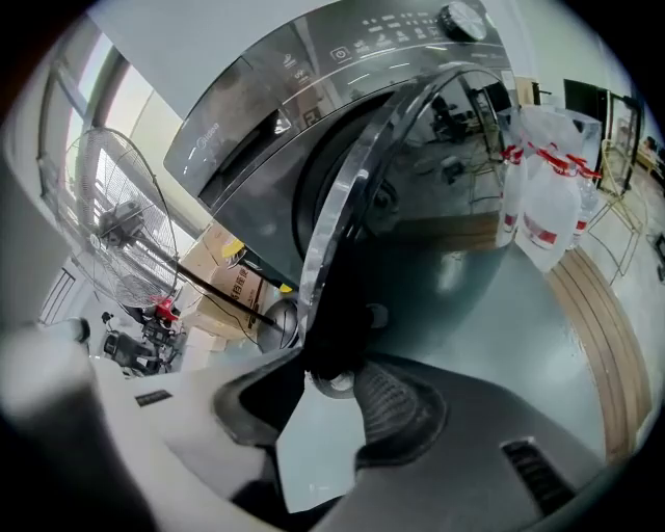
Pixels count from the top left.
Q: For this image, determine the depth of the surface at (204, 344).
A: 1309 mm
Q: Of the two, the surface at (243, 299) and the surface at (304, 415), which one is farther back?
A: the surface at (243, 299)
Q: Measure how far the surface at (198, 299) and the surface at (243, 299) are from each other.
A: 359 mm
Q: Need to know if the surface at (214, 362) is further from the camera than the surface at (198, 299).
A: yes
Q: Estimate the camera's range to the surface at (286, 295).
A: 1157 mm
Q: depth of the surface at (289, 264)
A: 318 mm
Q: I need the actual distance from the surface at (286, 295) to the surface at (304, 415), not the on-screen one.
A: 790 mm
